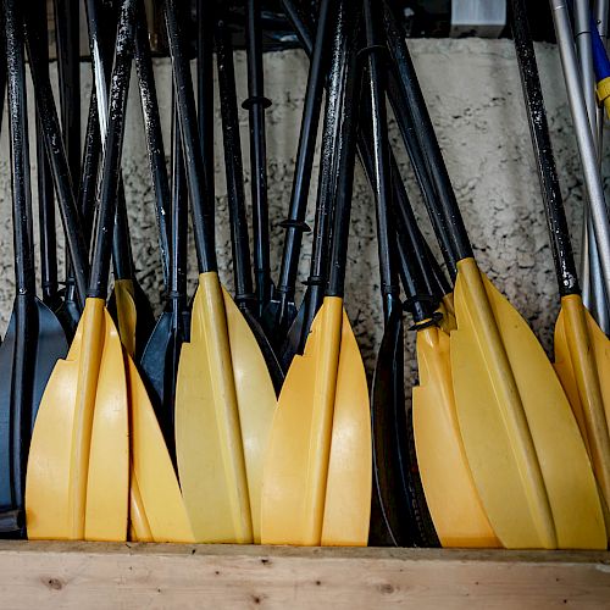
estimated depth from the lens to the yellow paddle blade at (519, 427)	150.5 cm
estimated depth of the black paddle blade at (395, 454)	157.2 cm
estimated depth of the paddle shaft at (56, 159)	170.1 cm
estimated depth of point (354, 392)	155.2 cm
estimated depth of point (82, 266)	164.8 cm
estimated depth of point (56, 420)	157.0 cm
